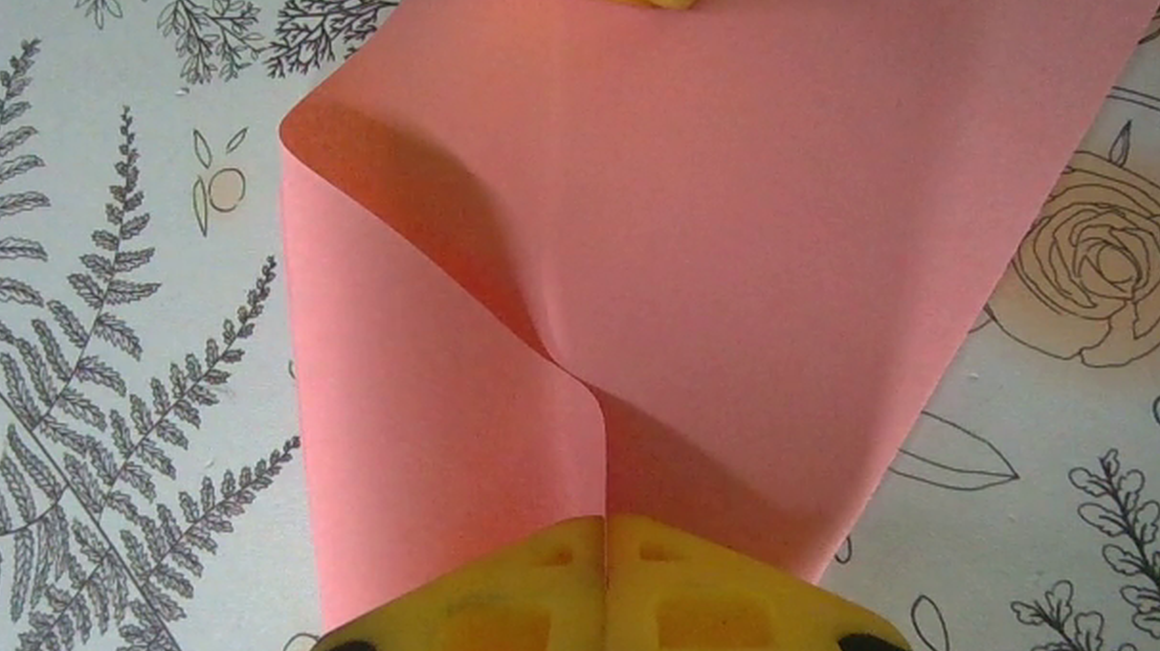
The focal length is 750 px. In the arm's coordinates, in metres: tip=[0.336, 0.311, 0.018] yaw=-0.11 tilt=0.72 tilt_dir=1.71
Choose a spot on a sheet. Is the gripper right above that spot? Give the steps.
Sheet: pixel (801, 136)
Spot straight below the gripper: (610, 551)
Error right in the picture ≈ 0.028 m
Error up in the picture ≈ 0.052 m
Picture right, in the arm's axes = (cos(yaw), sin(yaw)) = (cos(-0.11), sin(-0.11)) = (0.994, -0.110)
Picture up, in the arm's axes = (-sin(yaw), cos(yaw)) = (0.110, 0.994)
Move = error right * picture right + error up * picture up = 0.028 * (0.994, -0.110) + 0.052 * (0.110, 0.994) = (0.034, 0.049) m
New position = tip + move = (0.336, 0.311) + (0.034, 0.049) = (0.370, 0.360) m
Length of the move = sqrt(0.034^2 + 0.049^2) = 0.060 m
Lined up (within 0.02 m)? 0.060 >= 0.02, so no
